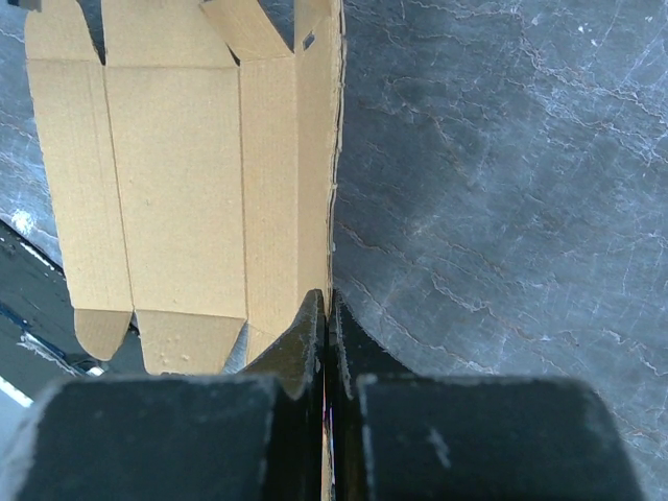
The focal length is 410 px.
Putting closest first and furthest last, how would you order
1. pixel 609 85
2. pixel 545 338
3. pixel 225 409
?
1. pixel 225 409
2. pixel 609 85
3. pixel 545 338

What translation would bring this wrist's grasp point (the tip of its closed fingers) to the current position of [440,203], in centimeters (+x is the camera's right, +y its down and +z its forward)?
(7.2, -4.9, 11.2)

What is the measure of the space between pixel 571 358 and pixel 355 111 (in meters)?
0.22

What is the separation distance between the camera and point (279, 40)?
0.23m

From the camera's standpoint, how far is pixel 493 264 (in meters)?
0.27

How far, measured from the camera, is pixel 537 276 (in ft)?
0.87

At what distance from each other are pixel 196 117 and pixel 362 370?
229 millimetres

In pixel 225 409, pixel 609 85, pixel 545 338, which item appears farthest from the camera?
pixel 545 338

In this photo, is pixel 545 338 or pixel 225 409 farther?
pixel 545 338

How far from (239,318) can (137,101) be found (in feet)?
0.53

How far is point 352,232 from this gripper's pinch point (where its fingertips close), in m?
0.13

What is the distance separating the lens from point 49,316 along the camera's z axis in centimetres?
31.9

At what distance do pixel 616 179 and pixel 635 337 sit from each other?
0.348ft

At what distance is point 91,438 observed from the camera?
3.1 centimetres

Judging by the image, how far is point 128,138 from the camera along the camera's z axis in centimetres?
26.9

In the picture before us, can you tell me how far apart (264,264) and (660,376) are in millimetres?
275

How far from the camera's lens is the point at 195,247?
283 mm

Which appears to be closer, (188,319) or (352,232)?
(352,232)

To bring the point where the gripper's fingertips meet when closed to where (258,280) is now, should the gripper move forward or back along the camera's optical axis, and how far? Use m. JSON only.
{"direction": "forward", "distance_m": 0.133}

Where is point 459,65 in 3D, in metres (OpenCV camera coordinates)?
(0.076, -0.111, 0.241)

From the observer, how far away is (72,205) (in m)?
0.29

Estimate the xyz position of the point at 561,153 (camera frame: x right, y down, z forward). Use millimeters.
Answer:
(139, -59, 245)

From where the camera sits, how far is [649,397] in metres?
0.27

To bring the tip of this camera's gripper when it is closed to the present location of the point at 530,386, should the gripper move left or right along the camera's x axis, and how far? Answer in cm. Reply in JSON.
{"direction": "right", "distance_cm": 1.9}

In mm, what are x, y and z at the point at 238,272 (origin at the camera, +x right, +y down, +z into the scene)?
(-65, 15, 283)

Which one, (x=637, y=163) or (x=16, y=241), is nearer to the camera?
(x=637, y=163)

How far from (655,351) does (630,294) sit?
44 millimetres
